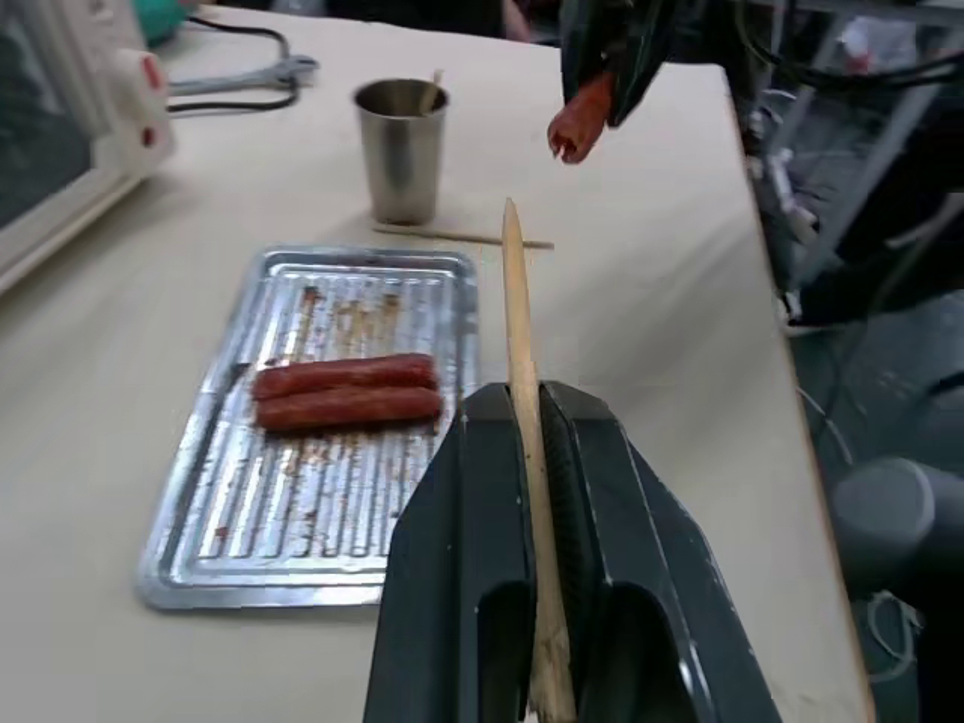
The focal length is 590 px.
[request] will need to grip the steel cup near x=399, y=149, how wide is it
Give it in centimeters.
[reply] roughly 5.2 cm
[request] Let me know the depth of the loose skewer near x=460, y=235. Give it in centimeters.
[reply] roughly 41.3 cm
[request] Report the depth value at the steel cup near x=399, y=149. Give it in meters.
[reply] roughly 0.370 m
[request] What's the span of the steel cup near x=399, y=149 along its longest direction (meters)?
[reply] roughly 0.098 m
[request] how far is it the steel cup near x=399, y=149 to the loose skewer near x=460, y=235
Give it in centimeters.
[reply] roughly 7.2 cm
